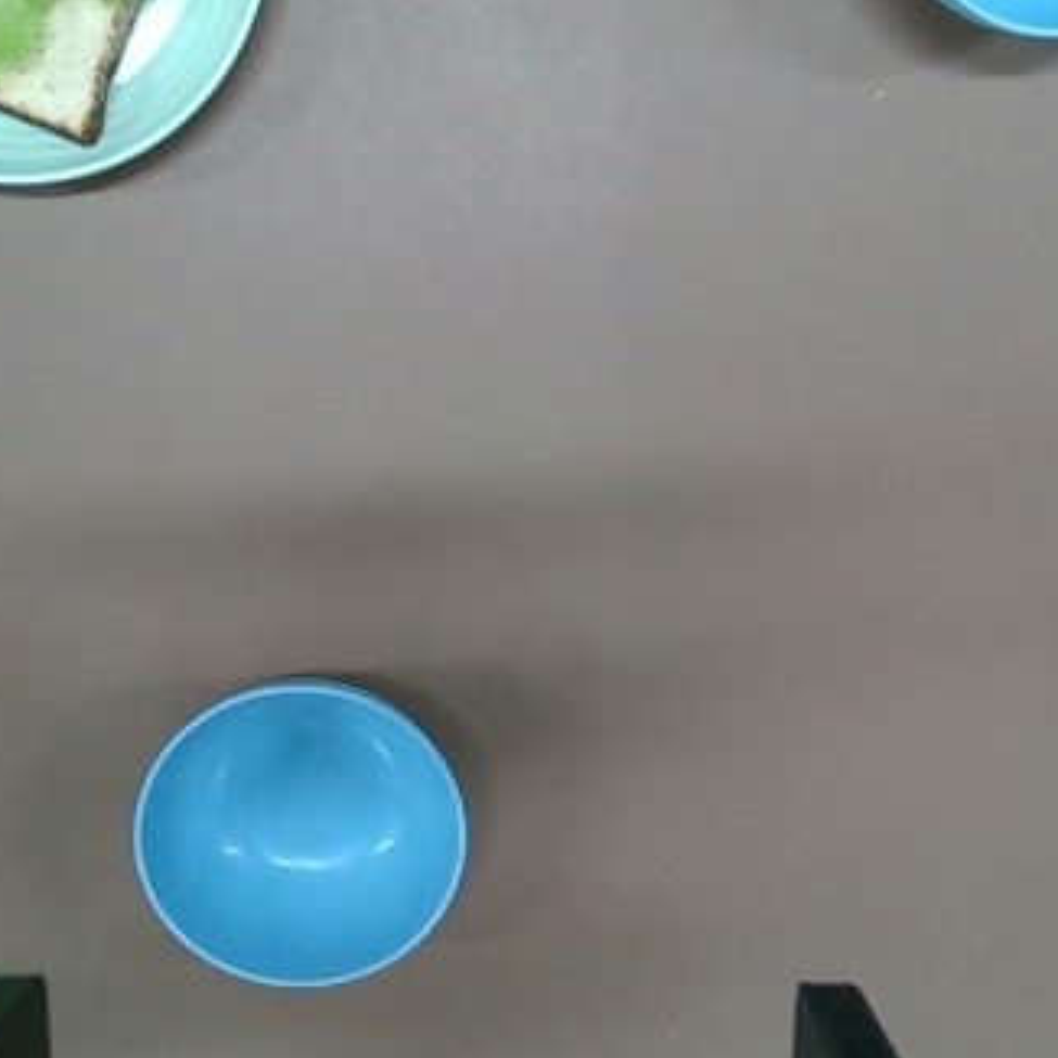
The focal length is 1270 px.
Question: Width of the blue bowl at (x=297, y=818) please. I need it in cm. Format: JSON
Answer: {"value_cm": 13.1}

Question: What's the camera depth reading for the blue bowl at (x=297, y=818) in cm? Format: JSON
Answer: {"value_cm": 56.1}

